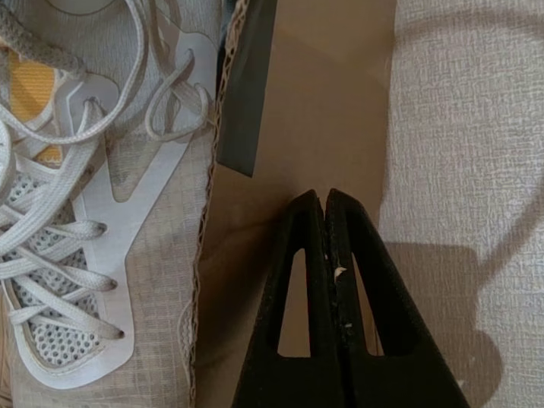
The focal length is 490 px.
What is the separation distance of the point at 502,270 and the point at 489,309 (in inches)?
0.69

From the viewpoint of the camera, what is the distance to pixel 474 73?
0.198m

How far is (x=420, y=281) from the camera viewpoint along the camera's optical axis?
21.1cm

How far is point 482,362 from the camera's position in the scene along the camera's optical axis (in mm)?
204

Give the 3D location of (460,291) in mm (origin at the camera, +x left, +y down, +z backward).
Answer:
(-81, 37, -206)

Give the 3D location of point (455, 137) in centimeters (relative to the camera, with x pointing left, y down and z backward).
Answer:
(-7.6, -2.7, -20.3)

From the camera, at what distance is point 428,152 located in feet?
0.679

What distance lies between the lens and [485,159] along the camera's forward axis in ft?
0.653

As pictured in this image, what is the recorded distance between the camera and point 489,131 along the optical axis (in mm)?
198

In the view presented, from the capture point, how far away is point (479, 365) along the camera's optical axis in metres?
0.205

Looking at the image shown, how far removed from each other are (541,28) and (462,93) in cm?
3.7

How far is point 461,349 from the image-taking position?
207 millimetres

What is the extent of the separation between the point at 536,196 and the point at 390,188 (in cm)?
5.8

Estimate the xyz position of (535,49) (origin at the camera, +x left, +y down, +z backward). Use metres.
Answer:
(-0.103, -0.060, -0.190)

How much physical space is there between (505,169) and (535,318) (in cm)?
6.3

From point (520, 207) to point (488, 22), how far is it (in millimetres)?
75

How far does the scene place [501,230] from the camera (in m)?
0.198
